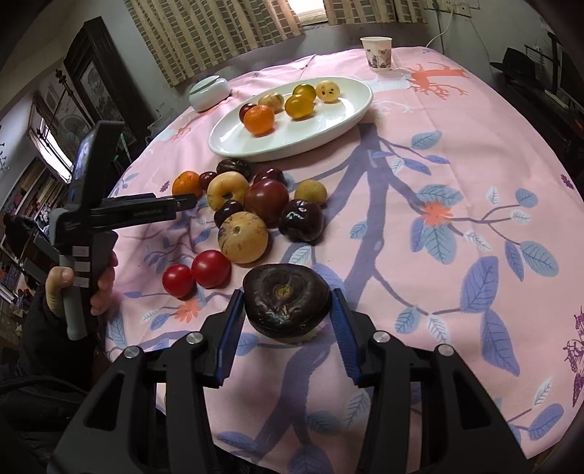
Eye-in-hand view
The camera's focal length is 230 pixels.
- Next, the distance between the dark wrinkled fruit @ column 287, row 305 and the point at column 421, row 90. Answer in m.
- approx. 0.391 meters
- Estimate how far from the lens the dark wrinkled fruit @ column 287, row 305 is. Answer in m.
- approx. 0.107 meters
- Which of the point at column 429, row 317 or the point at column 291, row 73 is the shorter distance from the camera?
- the point at column 429, row 317
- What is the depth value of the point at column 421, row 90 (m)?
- approx. 0.265 meters
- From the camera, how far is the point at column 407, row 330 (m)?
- approx. 0.114 meters
